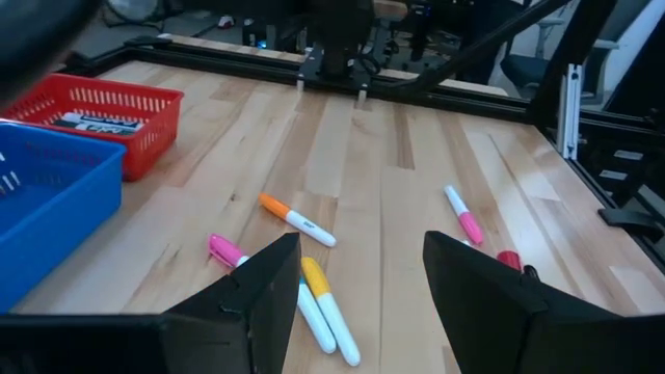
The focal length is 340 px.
In this image, the depth of point x=189, y=226 is roughly 0.29 m.
Of the pair point x=610, y=261 and point x=551, y=213, the one farther out is point x=551, y=213.
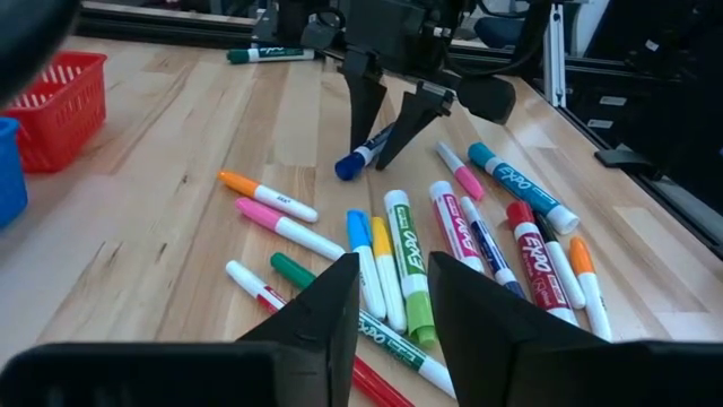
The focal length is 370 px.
In this image, the depth of point x=303, y=268 is roughly 0.22 m.
Of the pair point x=649, y=129 and point x=48, y=214, the one farther out is point x=649, y=129.
